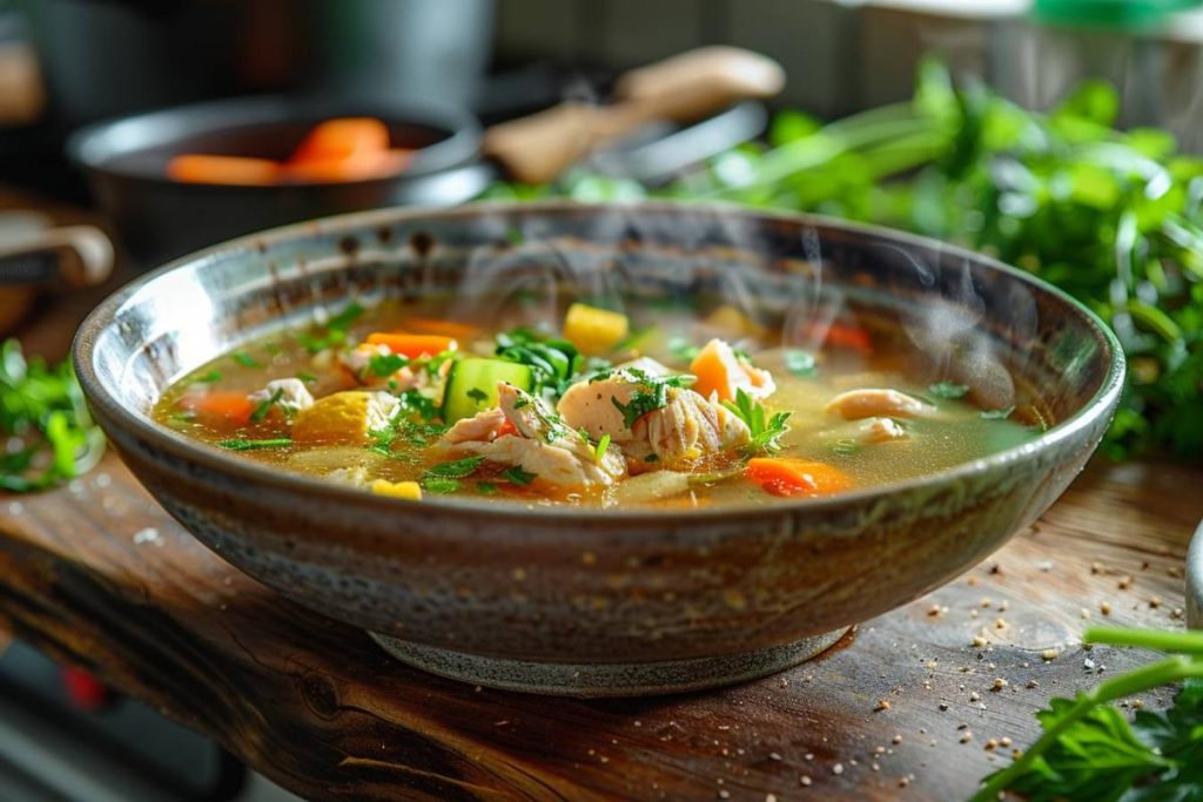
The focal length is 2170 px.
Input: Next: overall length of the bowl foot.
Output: Somewhere around 9.8 centimeters.
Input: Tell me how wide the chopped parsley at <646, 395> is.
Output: 1.1 centimeters wide.
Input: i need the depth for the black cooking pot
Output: Depth: 81.0 centimeters.
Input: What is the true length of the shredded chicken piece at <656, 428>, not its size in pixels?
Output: That's around 4.4 centimeters.
